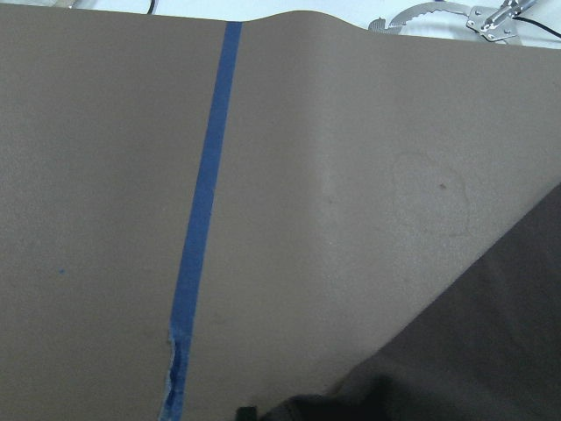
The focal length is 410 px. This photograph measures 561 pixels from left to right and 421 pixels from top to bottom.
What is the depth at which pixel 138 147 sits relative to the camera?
216 millimetres

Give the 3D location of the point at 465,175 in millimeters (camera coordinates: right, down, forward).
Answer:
(99, -20, 219)

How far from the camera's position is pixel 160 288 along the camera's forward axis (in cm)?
17.9

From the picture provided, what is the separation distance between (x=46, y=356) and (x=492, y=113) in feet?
0.857

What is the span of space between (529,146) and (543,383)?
12.9cm

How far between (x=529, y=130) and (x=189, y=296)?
212mm

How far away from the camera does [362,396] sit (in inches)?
6.40

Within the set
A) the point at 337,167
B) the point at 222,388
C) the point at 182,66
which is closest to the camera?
the point at 222,388

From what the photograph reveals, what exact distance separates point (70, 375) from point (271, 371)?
3.12 inches

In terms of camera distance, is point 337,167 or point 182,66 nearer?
point 337,167

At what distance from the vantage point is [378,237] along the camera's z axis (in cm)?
19.8

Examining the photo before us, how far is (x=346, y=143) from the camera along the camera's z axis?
225 mm

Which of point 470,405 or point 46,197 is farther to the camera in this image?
point 46,197

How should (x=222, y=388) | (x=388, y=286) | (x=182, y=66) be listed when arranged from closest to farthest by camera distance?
(x=222, y=388) < (x=388, y=286) < (x=182, y=66)

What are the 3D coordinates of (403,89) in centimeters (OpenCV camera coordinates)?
(7.5, -7.6, 24.9)

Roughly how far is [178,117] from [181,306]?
10.8cm

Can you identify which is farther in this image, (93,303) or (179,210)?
(179,210)

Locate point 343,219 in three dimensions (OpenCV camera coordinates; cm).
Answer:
(3.1, 0.3, 20.1)

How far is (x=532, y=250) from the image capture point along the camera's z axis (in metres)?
0.199

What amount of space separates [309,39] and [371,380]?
0.204 metres

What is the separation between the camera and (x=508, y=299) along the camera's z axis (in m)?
0.186

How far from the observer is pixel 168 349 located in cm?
16.7

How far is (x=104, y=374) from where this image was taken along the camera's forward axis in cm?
16.1
